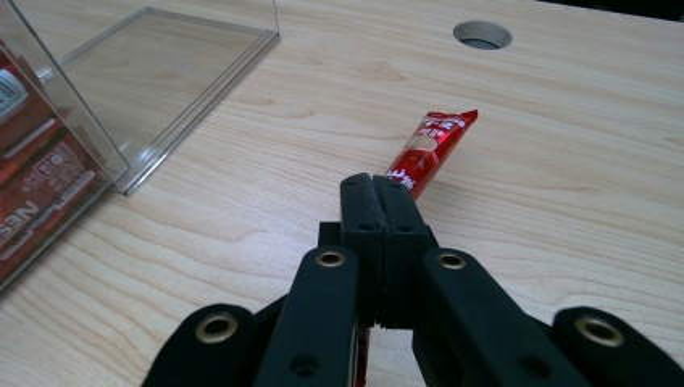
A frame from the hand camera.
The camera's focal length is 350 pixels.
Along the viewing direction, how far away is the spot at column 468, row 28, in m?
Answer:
0.317 metres
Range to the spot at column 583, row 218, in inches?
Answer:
7.3 inches
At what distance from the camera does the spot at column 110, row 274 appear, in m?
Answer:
0.168 metres
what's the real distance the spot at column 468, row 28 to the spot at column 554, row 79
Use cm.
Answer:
9.7 centimetres
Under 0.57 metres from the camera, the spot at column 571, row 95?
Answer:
yes
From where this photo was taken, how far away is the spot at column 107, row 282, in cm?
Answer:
16.6 centimetres
